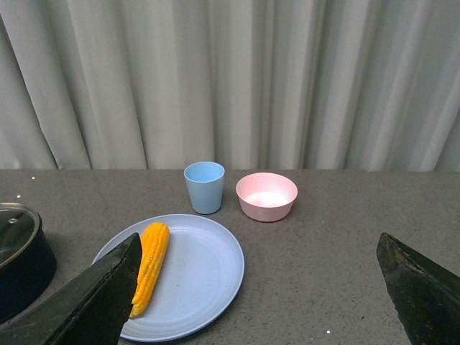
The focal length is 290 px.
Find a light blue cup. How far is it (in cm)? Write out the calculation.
Location: (203, 175)
Edges: (187, 187), (223, 187)
Span in the image = 223 - 187 = 36 px
Actual span ≈ 6.7 cm
Distance from the camera = focal length · actual span / span in the image = 290 · 6.7 / 36 = 54.0 cm
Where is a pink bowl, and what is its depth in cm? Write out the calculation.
Location: (267, 194)
Edges: (238, 197), (295, 197)
Span in the image = 295 - 238 = 57 px
Actual span ≈ 11.2 cm
Distance from the camera = focal length · actual span / span in the image = 290 · 11.2 / 57 = 57.0 cm
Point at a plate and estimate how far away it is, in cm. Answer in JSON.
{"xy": [200, 278], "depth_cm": 42.3}
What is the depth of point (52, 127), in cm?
64.4
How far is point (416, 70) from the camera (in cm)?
59.8
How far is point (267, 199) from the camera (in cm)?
59.5
